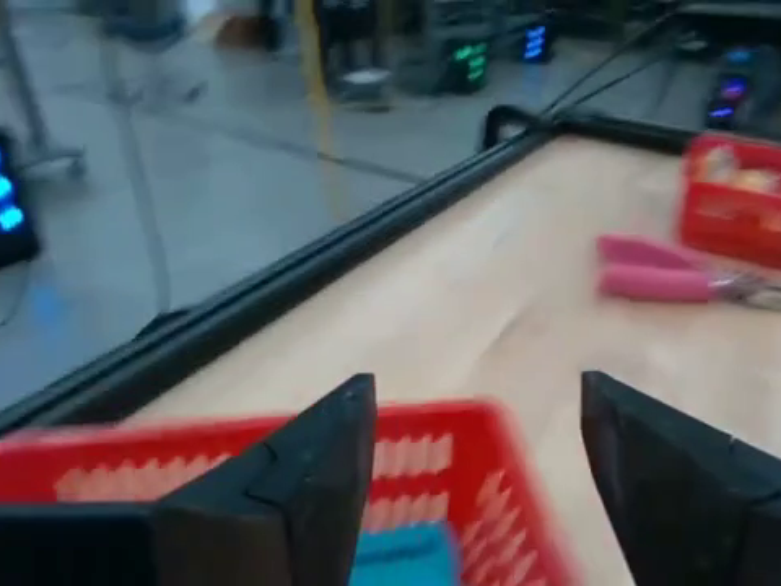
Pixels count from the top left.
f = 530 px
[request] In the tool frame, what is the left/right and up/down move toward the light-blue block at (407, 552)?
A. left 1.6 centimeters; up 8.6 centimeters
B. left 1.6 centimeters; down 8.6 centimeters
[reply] B.
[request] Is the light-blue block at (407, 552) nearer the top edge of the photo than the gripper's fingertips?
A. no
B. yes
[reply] A.
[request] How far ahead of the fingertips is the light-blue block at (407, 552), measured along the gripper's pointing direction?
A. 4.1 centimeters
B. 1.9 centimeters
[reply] A.
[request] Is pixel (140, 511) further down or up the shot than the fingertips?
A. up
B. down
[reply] B.
